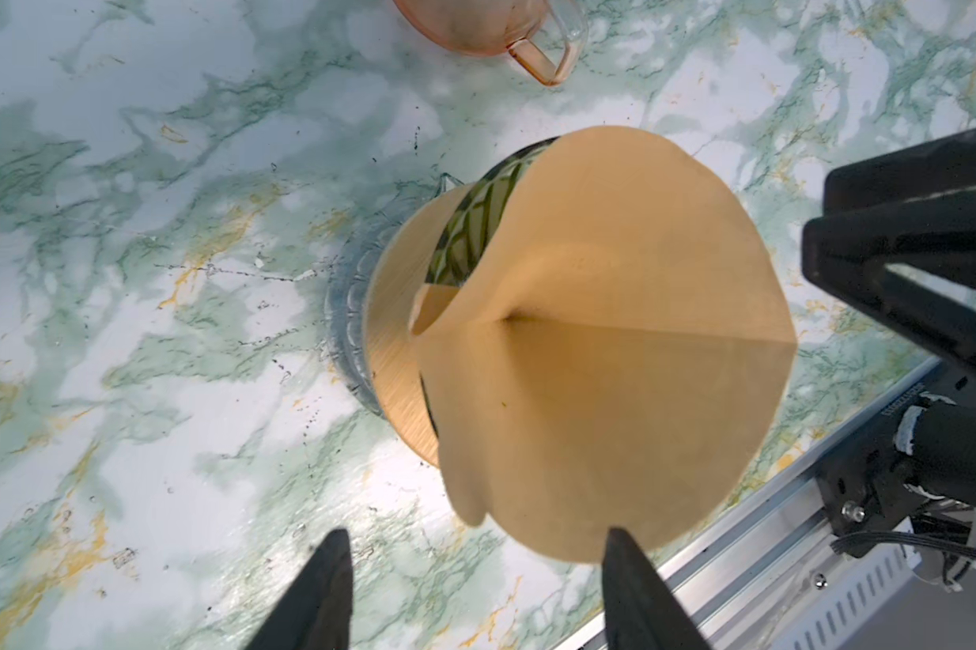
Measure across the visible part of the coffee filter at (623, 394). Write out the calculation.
Actual size: about 9.5 cm
Edge pixels: (472, 185), (710, 514)
Size in the image = sqrt((710 - 472)^2 + (514 - 185)^2) = 406 px
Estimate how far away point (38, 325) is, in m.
0.23
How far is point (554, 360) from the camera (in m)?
0.17
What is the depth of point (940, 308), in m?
0.11
